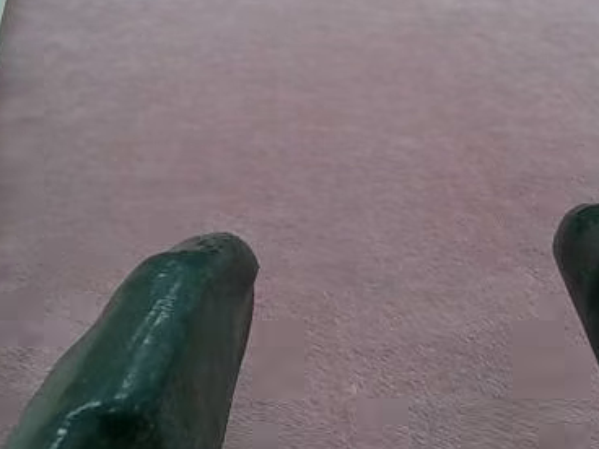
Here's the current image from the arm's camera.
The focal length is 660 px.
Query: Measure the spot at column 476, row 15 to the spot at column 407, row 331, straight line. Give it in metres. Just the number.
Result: 0.341
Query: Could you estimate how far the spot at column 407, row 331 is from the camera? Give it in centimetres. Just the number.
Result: 19.4
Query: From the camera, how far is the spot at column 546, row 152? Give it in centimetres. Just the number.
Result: 29.4
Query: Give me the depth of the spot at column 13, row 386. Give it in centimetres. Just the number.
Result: 18.1
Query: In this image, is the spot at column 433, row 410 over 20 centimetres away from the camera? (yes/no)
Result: no
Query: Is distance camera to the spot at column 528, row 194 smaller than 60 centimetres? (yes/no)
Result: yes
